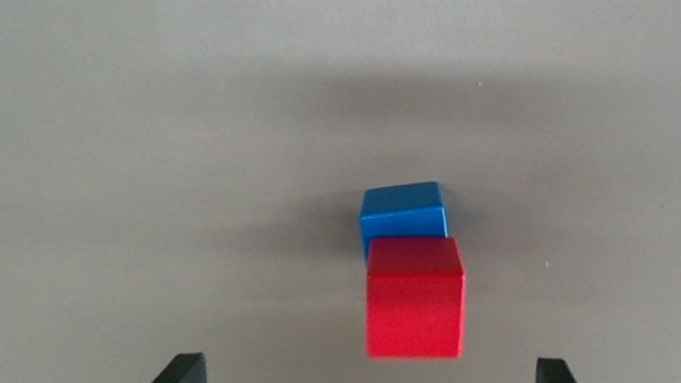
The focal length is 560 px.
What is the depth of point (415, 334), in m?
0.286
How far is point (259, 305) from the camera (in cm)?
38.6
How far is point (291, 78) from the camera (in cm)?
34.6
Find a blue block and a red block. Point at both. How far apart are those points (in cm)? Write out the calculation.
Blue block: at (398, 210), depth ≈ 32.4 cm
Red block: at (417, 279), depth ≈ 27.8 cm
Difference in the image plane ≈ 3.3 cm
Depth difference = 32.4 - 27.8 = 4.6 cm
Straight-line distance = √(difference in the image plane² + depth difference²) = √(3.3² + 4.6²) = 5.7 cm
